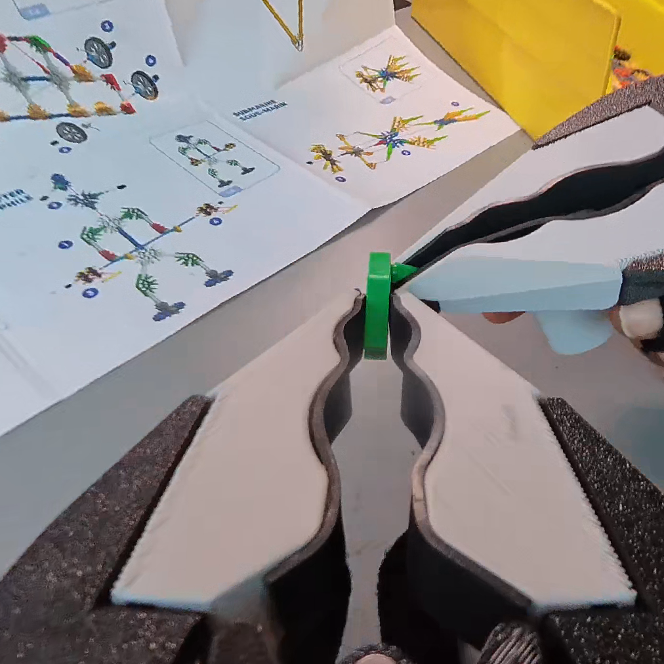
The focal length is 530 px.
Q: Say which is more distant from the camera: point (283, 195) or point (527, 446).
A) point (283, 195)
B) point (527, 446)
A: A
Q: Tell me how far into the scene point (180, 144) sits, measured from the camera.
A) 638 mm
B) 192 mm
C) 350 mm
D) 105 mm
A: C
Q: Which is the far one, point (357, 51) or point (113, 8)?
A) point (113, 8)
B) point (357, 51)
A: B
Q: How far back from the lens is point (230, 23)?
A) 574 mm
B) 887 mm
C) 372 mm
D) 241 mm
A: C
